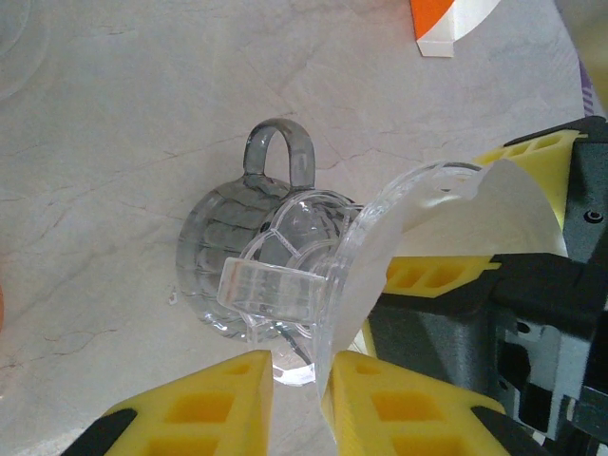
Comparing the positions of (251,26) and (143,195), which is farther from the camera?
(251,26)

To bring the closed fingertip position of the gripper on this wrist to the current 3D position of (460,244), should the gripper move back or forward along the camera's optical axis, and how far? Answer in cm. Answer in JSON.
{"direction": "forward", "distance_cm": 4.2}

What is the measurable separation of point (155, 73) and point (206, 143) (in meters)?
0.053

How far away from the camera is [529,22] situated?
45.6cm

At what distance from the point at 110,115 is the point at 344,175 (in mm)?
176

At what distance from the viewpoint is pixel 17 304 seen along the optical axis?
20.0 centimetres

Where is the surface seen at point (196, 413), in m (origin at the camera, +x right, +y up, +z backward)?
(-0.019, -0.035, -0.070)

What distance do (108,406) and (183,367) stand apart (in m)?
0.047

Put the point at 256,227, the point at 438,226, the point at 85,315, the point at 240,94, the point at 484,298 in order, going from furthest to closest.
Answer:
the point at 240,94
the point at 85,315
the point at 256,227
the point at 438,226
the point at 484,298

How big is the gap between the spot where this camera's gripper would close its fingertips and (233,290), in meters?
0.028

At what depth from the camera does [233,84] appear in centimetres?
26.3

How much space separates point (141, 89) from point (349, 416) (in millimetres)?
233

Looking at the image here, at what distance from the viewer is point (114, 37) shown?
22.5 centimetres

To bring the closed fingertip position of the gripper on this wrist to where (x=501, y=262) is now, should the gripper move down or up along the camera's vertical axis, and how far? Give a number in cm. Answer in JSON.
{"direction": "up", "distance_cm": 2.7}

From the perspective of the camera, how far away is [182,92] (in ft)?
0.805

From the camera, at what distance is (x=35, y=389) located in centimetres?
20.3

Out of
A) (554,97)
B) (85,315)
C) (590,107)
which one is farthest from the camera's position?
(590,107)

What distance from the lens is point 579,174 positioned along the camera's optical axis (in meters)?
0.140

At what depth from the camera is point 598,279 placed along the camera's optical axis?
3.09 inches

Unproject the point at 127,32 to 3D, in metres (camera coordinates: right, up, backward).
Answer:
(-0.106, 0.122, -0.229)

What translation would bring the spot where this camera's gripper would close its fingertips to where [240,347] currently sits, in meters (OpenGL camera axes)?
(-0.041, -0.048, -0.169)

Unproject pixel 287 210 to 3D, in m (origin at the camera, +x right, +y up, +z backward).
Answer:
(-0.005, 0.009, -0.172)

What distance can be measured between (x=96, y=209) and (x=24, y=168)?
41 millimetres

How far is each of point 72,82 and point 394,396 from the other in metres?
0.238

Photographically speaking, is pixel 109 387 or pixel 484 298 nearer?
pixel 484 298

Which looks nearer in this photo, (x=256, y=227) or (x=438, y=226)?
(x=438, y=226)

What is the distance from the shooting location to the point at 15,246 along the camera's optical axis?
200 mm
